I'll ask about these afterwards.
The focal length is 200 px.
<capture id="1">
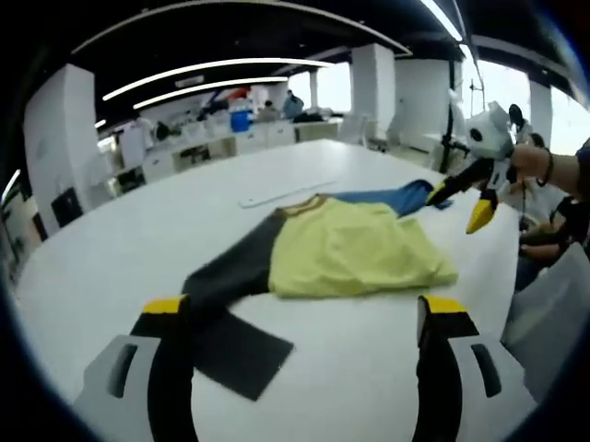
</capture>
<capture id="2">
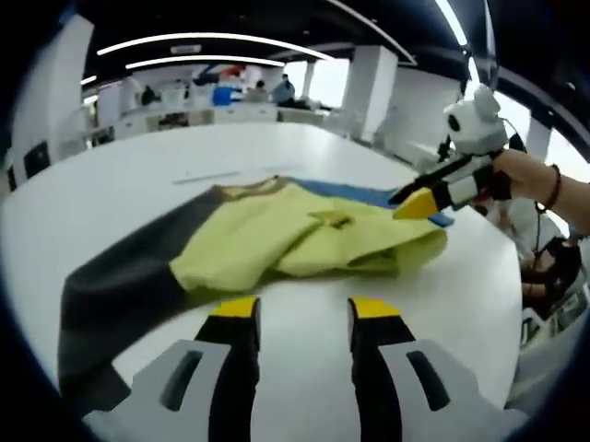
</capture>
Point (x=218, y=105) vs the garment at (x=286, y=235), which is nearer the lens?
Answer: garment at (x=286, y=235)
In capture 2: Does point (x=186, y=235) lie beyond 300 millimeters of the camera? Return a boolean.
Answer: False
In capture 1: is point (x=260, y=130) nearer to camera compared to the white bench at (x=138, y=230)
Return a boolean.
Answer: False
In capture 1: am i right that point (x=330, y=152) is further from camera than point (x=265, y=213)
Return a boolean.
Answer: True
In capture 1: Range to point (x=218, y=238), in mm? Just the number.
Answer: 369
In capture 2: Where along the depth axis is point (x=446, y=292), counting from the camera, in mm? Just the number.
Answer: 178
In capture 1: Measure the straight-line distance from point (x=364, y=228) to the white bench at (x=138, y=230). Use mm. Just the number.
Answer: 578
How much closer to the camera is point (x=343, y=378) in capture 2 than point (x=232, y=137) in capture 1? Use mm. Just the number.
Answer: 2027
